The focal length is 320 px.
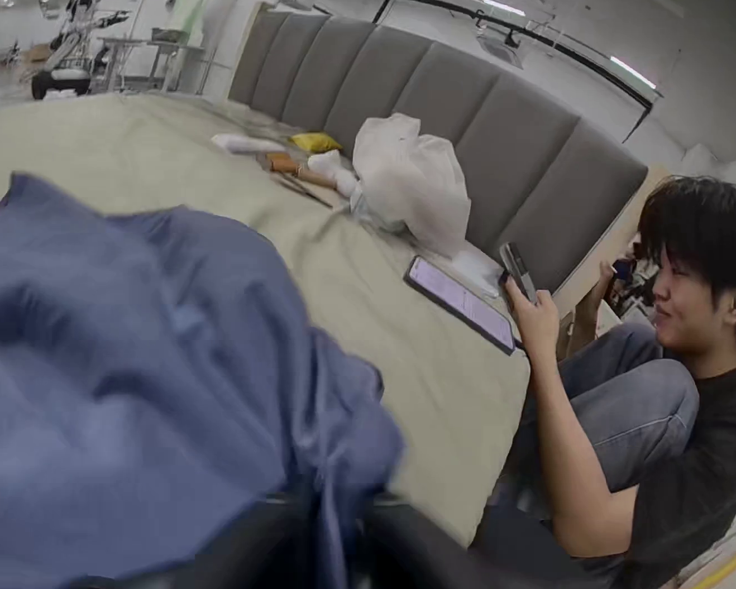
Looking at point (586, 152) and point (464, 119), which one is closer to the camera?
point (586, 152)

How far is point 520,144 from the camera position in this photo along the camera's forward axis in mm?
496

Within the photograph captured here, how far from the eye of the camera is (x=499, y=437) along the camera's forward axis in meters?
0.223

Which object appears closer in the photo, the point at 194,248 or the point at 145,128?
the point at 194,248

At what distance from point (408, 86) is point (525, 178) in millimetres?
304

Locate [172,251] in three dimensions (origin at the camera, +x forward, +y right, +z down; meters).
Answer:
(0.181, -0.127, -0.032)

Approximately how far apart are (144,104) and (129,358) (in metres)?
0.745

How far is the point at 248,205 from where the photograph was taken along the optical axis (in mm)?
318

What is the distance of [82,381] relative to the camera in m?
0.105

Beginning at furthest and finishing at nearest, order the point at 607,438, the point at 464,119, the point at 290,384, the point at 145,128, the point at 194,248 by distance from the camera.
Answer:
the point at 464,119 > the point at 145,128 > the point at 607,438 > the point at 194,248 > the point at 290,384

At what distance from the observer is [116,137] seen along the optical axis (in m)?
0.336

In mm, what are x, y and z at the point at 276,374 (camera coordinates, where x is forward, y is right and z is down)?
(149, -45, 39)

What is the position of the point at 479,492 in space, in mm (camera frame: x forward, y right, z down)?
(170, 76, 124)

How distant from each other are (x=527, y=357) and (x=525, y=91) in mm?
466

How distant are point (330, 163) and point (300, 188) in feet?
0.419

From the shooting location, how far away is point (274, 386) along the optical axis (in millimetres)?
144

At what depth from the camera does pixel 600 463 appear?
0.941 ft

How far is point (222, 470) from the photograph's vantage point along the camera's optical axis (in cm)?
10.7

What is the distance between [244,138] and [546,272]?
0.574 meters

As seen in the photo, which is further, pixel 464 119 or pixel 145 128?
pixel 464 119

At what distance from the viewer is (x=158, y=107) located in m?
0.539

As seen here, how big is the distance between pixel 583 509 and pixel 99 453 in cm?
45.5

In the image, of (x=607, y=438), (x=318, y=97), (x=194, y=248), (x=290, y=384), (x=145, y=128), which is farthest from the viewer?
(x=318, y=97)
